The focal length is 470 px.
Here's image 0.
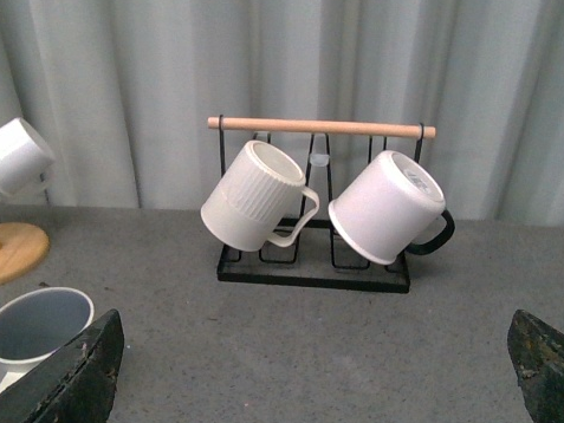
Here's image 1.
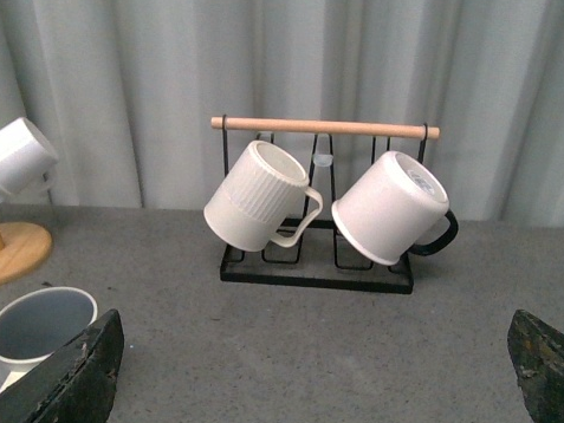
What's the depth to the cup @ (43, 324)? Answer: 39.0 cm.
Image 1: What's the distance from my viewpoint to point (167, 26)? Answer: 56.8 cm.
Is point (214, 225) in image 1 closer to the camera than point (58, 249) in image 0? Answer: Yes.
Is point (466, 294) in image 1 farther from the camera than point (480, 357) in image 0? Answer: Yes.
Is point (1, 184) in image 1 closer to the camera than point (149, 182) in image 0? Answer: Yes.
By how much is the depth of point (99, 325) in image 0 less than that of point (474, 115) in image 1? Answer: 55.2 cm.
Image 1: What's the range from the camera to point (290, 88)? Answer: 62.0 cm.
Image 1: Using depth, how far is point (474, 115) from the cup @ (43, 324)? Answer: 57.1 cm.
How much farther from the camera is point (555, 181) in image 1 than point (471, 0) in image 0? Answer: 8.8 cm.
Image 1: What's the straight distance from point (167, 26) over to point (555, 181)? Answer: 56.5 cm.
